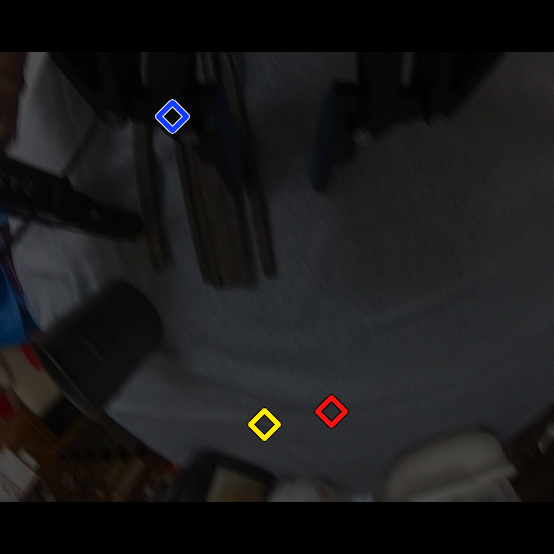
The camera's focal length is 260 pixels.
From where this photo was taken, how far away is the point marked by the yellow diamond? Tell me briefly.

Approximately 0.247 m.

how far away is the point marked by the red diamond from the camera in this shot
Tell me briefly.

0.211 m.

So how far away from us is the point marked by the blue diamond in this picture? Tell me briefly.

0.060 m from the camera.

